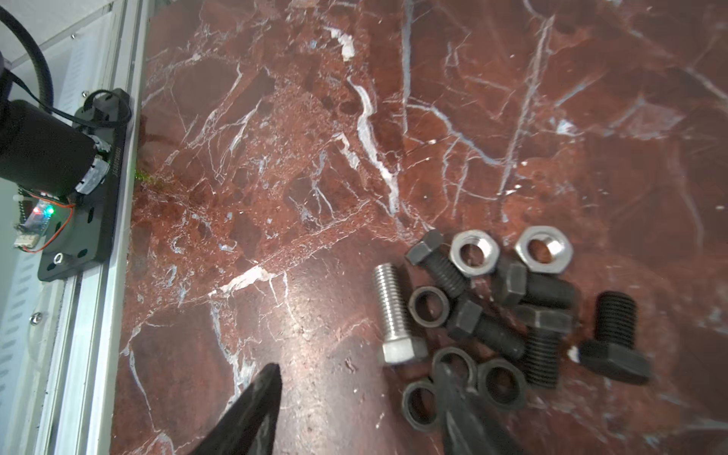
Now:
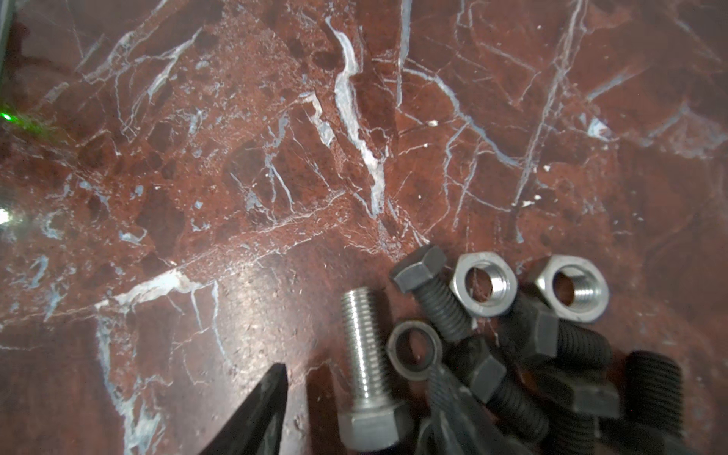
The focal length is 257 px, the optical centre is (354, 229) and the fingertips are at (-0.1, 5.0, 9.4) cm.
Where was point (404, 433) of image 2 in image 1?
[420, 354]
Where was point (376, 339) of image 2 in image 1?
[398, 297]
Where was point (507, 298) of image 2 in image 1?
[491, 261]
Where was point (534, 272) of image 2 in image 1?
[514, 241]
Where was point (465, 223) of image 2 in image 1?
[461, 212]
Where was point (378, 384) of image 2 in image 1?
[401, 325]
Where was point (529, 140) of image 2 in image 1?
[508, 144]
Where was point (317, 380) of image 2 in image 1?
[360, 333]
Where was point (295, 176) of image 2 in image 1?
[333, 193]
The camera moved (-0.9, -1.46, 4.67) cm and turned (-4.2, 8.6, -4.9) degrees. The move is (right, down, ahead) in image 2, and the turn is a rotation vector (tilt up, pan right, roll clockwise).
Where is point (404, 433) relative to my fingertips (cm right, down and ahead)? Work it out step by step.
Same point in image 1: (420, 354)
Lens distortion: small
Corrected for the turn = (420, 354) rotated by (4.2, -8.6, 4.9) degrees = (369, 332)
Disparity in y = 332 - 433 = -101 px
Pixels from centre = 332 - 229 = 103 px
Depth = (focal length * move down - pixels from centre * move ahead) / disparity = (257 * (-1.46) - 103 * 4.67) / (-101) = (-375.22 - 481.01) / (-101) = -856.23 / (-101) = 8.5 cm
Right of the camera ≈ 1.6 cm
Down from the camera ≈ 6.3 cm
Offset = (right, down, depth) - fingertips = (1.6, 6.3, 8.5) - (-0.1, 5.0, 9.4) = (1.7, 1.3, -0.9) cm
Is that point where the fingertips would close? yes
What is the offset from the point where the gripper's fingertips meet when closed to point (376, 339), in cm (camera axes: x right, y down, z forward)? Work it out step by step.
Same point in image 1: (398, 297)
Lens distortion: small
Corrected for the turn = (398, 297) rotated by (4.2, -8.6, 4.9) degrees = (354, 278)
Disparity in y = 278 - 339 = -61 px
Pixels from centre = 278 - 229 = 49 px
Depth = (focal length * move down - pixels from centre * move ahead) / disparity = (257 * (-1.46) - 49 * 4.67) / (-61) = (-375.22 - 228.83) / (-61) = -604.05 / (-61) = 9.9 cm
Right of the camera ≈ 0.8 cm
Down from the camera ≈ 4.0 cm
Offset = (right, down, depth) - fingertips = (0.8, 4.0, 9.9) - (-0.1, 5.0, 9.4) = (0.9, -1.0, 0.5) cm
Is that point where the fingertips would close? maybe
